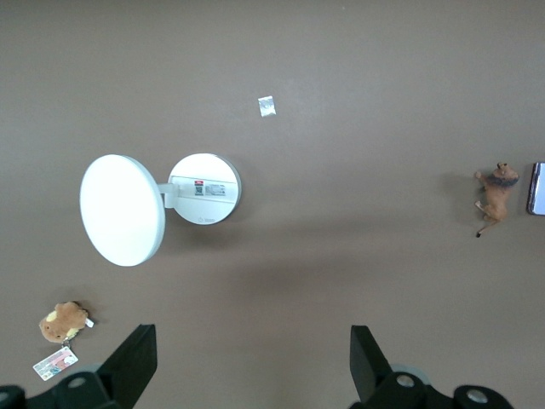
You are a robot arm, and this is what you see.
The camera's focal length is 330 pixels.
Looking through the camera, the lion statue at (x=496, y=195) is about 51.1cm away.
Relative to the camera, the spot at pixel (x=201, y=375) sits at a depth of 63.6cm.
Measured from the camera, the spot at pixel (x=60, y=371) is 64.6cm away.
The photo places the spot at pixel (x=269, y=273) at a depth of 59.6cm.
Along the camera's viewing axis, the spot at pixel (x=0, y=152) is 58.5cm out.
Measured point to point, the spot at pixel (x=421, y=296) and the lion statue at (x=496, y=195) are 21.3cm apart.
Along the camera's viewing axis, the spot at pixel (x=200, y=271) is 60.2cm out.
